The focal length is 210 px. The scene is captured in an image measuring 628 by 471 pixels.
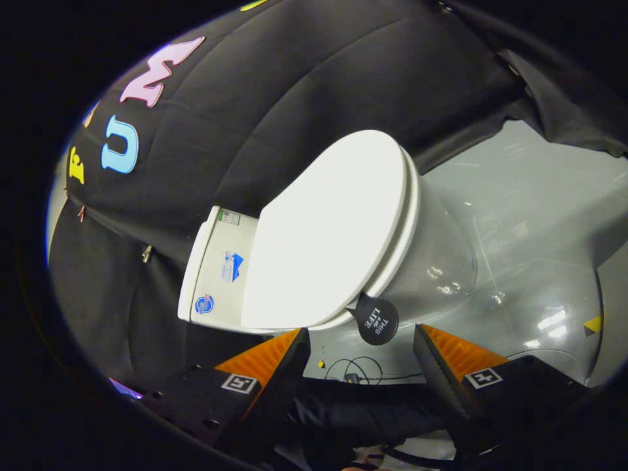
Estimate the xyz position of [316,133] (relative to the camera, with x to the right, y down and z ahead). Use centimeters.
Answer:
(-0.9, -34.8, 57.3)

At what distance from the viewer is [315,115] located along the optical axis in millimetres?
518

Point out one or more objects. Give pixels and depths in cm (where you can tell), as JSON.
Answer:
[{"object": "white toilet", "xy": [434, 261]}, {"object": "white tank", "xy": [215, 275], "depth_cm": 47.3}, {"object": "thin cable", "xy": [349, 373]}]

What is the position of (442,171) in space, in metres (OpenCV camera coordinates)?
(0.366, -0.225, 0.524)

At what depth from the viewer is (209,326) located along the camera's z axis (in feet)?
1.375

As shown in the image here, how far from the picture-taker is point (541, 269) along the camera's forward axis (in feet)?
0.753

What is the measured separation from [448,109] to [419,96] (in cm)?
10.3

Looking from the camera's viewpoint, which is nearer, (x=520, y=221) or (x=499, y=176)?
(x=520, y=221)

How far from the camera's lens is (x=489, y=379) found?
1.73 inches

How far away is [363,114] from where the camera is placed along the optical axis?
0.502 metres

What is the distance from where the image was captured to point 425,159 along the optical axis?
58.3 centimetres

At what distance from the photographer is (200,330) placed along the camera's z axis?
100.8 cm

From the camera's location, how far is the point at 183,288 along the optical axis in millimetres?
531

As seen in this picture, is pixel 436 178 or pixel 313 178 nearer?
pixel 313 178

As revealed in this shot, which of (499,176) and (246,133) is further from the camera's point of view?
(246,133)

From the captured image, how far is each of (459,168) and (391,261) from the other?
1.671 feet

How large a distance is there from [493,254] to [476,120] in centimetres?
48.0

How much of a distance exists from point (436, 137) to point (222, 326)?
838 mm
